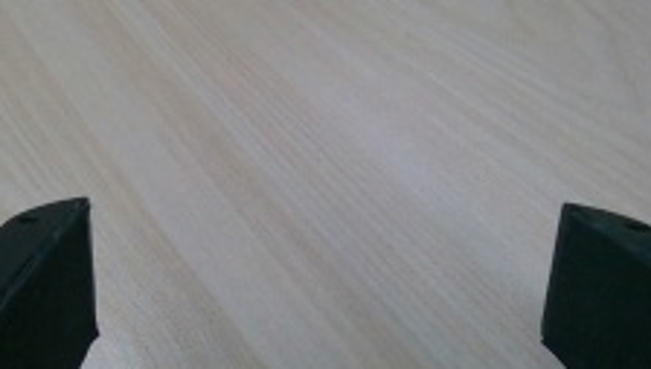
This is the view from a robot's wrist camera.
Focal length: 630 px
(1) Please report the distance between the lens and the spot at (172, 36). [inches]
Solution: It's roughly 8.3in from the lens.
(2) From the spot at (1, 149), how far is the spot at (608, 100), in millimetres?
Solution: About 179mm.
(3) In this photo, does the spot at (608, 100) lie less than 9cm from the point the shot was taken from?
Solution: no
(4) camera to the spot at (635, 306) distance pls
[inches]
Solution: The camera is 3.3in from the spot at (635, 306).
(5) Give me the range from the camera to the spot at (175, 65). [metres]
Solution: Estimated at 0.202m.
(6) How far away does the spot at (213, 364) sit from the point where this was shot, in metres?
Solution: Around 0.145m.
